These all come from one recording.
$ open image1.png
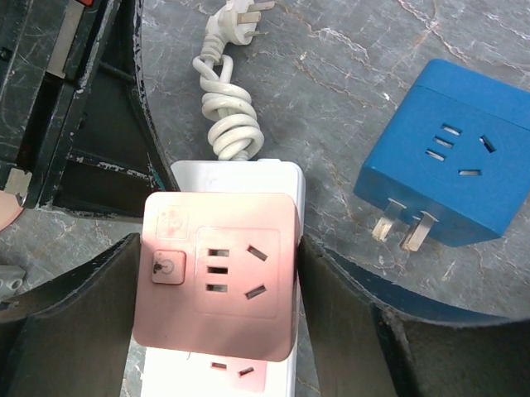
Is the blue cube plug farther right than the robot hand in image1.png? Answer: Yep
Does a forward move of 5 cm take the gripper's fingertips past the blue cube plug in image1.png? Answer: Yep
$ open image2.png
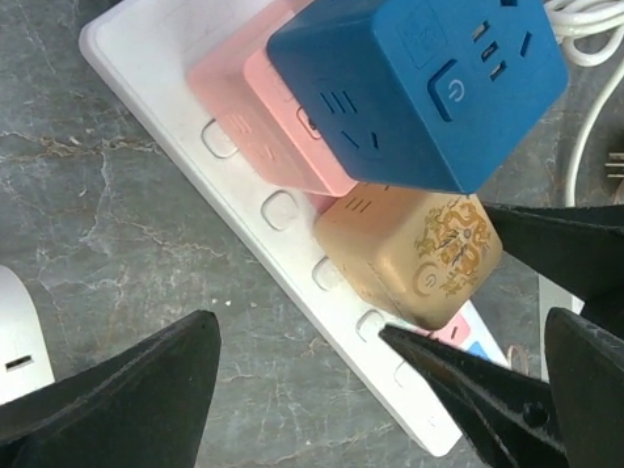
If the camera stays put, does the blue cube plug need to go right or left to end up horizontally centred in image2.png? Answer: Left
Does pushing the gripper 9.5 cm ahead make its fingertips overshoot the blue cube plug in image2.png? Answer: Yep
